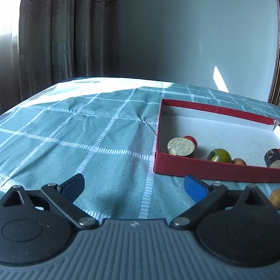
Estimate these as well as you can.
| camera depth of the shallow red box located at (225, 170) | 17.2cm |
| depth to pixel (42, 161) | 19.4cm |
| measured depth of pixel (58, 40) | 63.9cm |
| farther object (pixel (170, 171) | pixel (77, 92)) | pixel (77, 92) |
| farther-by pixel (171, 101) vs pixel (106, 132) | 5.8cm |
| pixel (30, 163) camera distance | 18.6cm |
